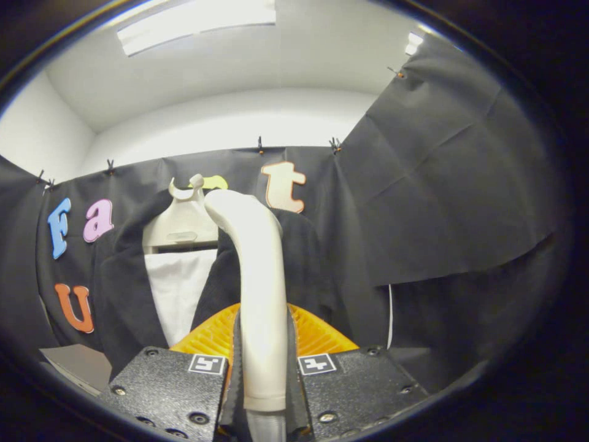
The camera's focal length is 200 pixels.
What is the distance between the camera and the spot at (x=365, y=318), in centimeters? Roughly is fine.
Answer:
69 centimeters
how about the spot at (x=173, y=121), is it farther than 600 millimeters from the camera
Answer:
yes
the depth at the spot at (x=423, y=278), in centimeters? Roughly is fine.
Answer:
49 centimeters
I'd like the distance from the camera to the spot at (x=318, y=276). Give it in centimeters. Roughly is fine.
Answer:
24 centimeters
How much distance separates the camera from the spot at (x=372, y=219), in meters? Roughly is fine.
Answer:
0.74 meters
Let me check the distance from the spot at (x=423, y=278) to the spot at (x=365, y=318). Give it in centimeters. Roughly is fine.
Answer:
34 centimeters
